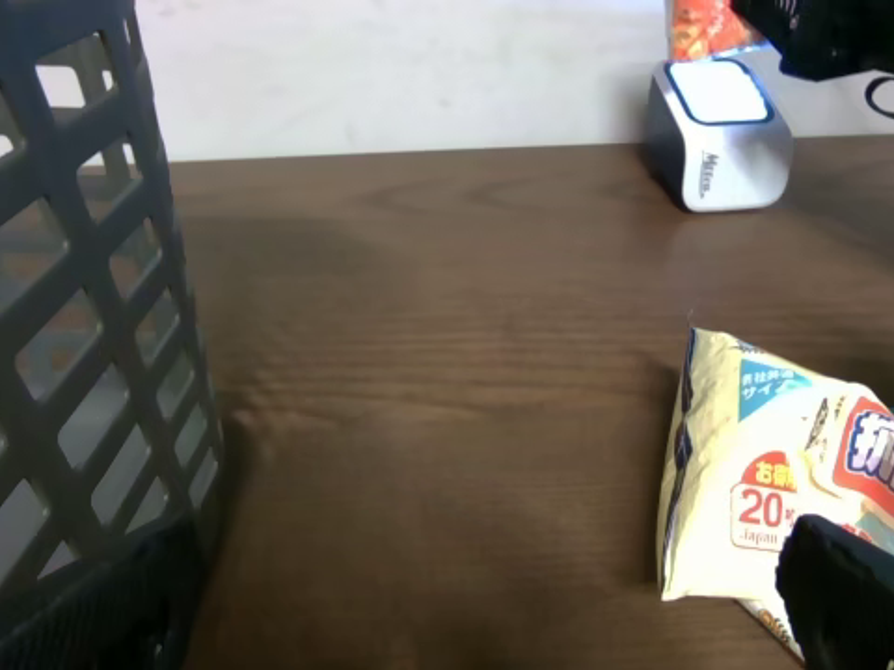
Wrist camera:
[request] In this camera frame, is the scanner located at (721, 134) above or below where the gripper is pointing, i.e. should it move up or down? Reply in plain English.
[reply] Should be up.
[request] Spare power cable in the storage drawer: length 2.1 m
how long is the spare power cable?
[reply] The spare power cable is 2.1 m long.
[request] Should the end effector go left or right so it's aligned with the scanner located at (721, 134)? Reply in plain English.
[reply] For the scanner located at (721, 134), it's right.
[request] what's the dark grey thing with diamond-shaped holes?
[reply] a plastic basket
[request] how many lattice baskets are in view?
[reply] There is one lattice basket.
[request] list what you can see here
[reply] A grey lattice basket, a cream packet with Japanese text, a silver and black device, part of an orange-red packet and black gripper parts, around a brown wooden surface.
[request] Along the direction of approach, how far does the scanner located at (721, 134) lie ahead of the tips? No need to be exact. Reply in plain English.
[reply] Approximately 39 centimeters.
[request] The packet located at (703, 28), relative to the gripper: left side or right side? Reply in plain English.
[reply] Confirmed: right.
